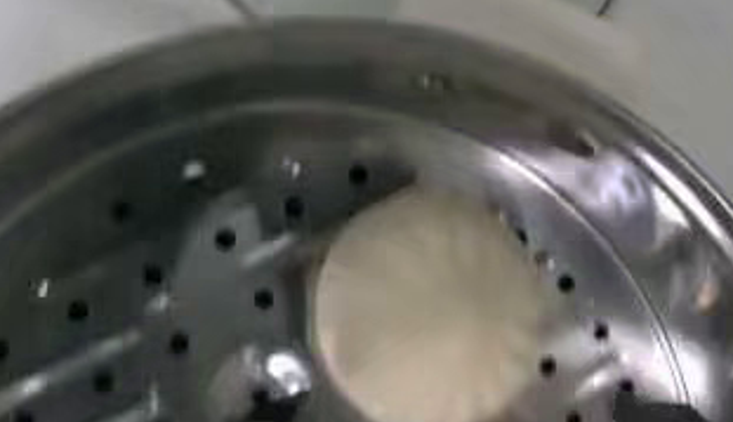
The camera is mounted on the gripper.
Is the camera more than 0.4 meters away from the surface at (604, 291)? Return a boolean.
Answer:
False
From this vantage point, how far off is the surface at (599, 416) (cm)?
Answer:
Roughly 27.3 centimeters from the viewpoint.
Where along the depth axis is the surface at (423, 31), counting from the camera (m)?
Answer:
The depth is 0.204 meters.
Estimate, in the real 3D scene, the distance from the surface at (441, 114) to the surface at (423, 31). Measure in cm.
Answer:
Approximately 5.4 centimeters.
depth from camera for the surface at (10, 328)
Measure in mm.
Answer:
241 millimeters.
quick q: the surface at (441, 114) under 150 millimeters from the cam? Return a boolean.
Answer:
False
